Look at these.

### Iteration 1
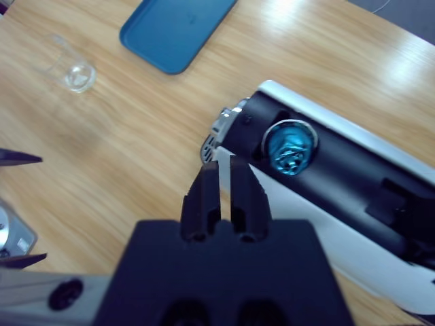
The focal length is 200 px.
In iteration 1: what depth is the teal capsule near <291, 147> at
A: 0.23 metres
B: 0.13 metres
B

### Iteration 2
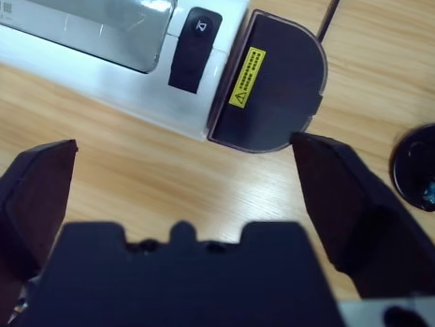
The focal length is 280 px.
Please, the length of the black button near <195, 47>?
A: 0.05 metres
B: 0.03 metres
A
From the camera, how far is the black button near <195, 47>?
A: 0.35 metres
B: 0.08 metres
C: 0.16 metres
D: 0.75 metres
C
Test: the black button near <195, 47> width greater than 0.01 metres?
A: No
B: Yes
B
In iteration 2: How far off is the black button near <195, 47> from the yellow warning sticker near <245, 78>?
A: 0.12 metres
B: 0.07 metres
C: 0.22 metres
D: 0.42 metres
B
